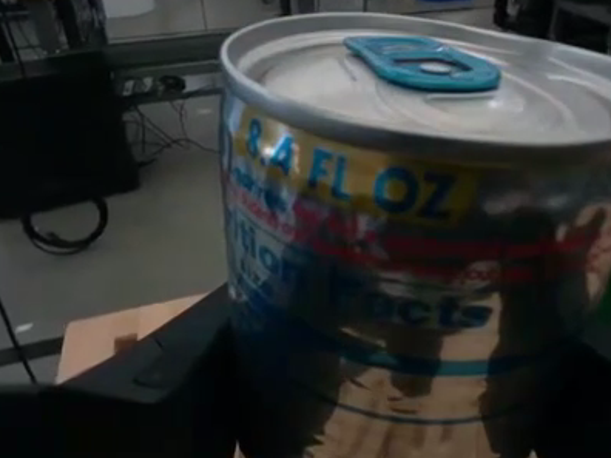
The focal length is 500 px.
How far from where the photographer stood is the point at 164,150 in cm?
256.4

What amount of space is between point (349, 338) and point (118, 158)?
229.9cm

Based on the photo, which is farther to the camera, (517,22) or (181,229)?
(517,22)

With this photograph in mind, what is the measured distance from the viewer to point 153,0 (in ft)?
10.403

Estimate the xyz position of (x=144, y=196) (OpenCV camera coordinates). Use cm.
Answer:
(-69.6, -14.2, 222.0)

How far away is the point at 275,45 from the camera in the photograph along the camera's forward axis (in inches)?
2.85

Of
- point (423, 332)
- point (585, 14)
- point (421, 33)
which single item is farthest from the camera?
point (585, 14)

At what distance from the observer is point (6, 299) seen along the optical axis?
68.42 inches

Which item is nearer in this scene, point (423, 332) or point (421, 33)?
point (423, 332)

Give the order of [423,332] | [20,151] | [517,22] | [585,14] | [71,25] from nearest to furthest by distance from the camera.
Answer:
[423,332], [20,151], [71,25], [585,14], [517,22]

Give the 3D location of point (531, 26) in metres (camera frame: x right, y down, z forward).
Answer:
(1.656, -1.481, 3.493)

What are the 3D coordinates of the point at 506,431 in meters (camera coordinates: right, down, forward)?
(0.029, 0.029, 0.071)

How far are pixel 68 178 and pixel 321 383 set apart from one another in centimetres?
226.8

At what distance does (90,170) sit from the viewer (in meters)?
2.142

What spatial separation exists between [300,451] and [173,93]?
2.613m

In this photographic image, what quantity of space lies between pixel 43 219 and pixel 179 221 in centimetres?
55.1

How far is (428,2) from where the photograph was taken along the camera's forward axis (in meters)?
4.364

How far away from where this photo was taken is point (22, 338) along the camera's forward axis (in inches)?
62.64

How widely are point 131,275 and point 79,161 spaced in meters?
0.620

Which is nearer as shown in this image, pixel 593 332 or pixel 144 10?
pixel 593 332

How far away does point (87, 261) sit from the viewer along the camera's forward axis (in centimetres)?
188.1

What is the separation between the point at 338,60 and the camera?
0.071 metres

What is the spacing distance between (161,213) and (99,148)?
0.374m
